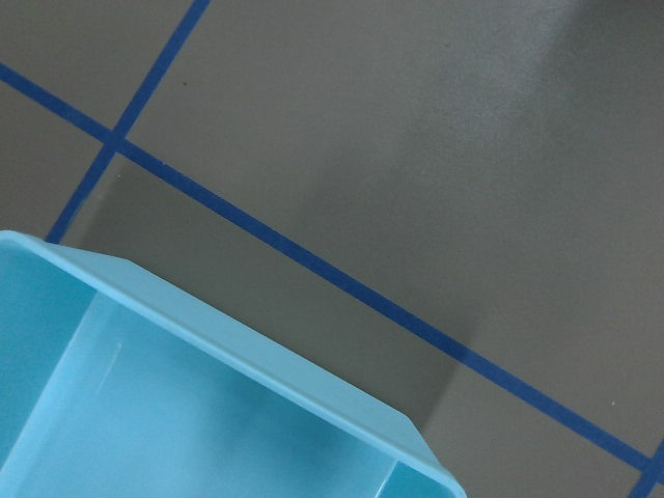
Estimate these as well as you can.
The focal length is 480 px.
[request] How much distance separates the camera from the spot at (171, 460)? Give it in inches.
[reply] 12.1 in
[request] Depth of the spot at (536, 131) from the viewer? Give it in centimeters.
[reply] 30.6 cm
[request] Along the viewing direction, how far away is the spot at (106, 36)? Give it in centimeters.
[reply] 32.6 cm
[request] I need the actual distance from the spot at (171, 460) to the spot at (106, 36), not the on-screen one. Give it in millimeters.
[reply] 285 mm
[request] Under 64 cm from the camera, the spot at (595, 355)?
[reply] yes
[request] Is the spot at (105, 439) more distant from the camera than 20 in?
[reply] no
